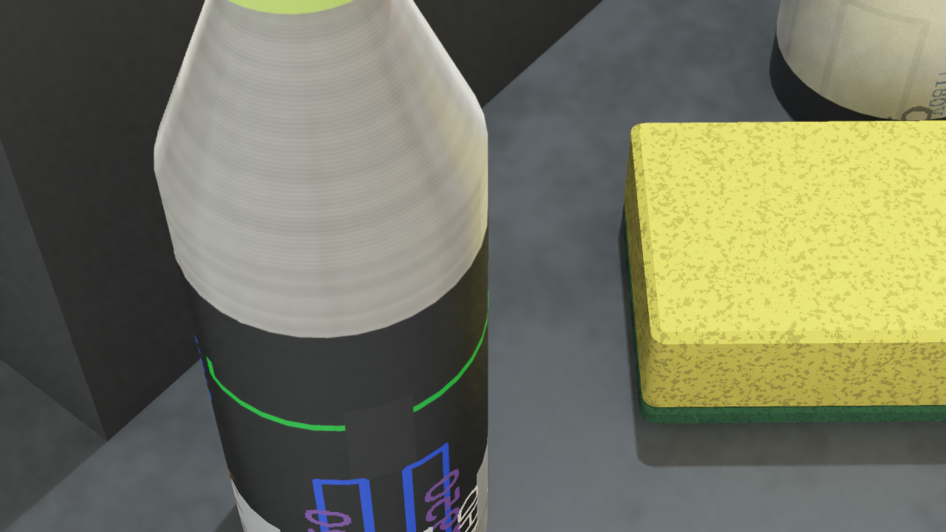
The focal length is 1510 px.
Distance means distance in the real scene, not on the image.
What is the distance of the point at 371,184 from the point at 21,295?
0.134 meters

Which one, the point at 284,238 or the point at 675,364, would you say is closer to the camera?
the point at 284,238

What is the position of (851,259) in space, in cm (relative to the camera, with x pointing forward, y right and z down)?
(35.0, 8.8, -0.1)

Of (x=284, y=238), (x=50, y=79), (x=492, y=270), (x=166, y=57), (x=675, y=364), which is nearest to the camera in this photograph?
(x=284, y=238)

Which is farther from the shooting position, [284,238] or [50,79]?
[50,79]

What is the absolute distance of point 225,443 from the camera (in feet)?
0.975

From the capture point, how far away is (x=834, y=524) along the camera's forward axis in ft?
1.133

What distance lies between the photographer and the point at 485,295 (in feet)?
0.908

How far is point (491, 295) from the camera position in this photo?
0.389 m

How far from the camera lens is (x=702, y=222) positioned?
35.8 centimetres

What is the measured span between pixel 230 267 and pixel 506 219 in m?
0.173

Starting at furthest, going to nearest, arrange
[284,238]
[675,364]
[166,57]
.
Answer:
[675,364], [166,57], [284,238]

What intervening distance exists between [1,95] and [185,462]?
11.4 centimetres

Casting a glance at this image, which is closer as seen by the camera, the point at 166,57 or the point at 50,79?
the point at 50,79

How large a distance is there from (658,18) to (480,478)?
191 mm

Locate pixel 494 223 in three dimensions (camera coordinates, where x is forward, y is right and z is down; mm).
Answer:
(404, 6, -11)

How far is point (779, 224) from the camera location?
357 mm

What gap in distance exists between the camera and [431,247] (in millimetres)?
242

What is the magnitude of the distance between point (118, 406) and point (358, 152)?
0.508 ft

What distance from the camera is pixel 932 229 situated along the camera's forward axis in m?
0.356

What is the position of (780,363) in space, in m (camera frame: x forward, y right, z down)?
(0.343, 0.070, 0.022)

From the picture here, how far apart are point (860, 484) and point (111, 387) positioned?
0.578 feet

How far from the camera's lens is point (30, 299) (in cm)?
33.1
